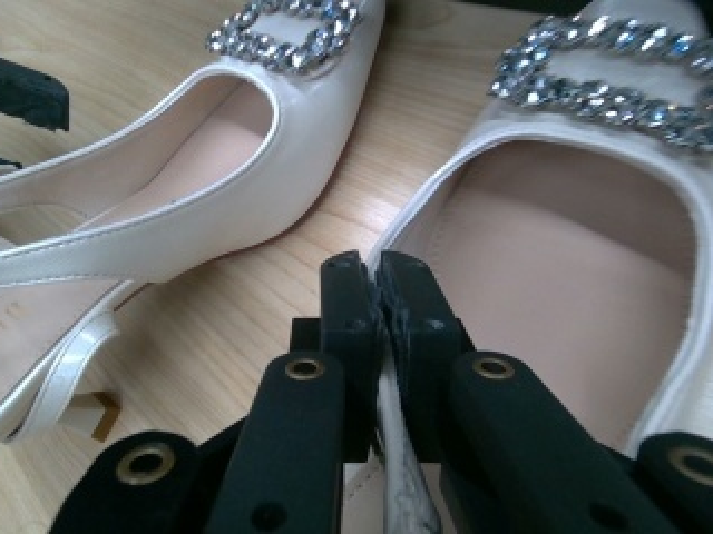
The surface at column 582, row 92 and the surface at column 373, row 350: which one is nearer to the camera?
[A] the surface at column 373, row 350
[B] the surface at column 582, row 92
Answer:
A
quick check: the surface at column 101, row 352 or the surface at column 16, row 328 closer to cam?
[A] the surface at column 101, row 352
[B] the surface at column 16, row 328
Answer:
B
Give the depth of the surface at column 455, row 52 relative to the camera.
[A] 19.3 cm
[B] 9.1 cm
Answer:
A
How far from the camera would you say the surface at column 241, row 101 is?
[A] 35.3 cm
[B] 19.9 cm
Answer:
B
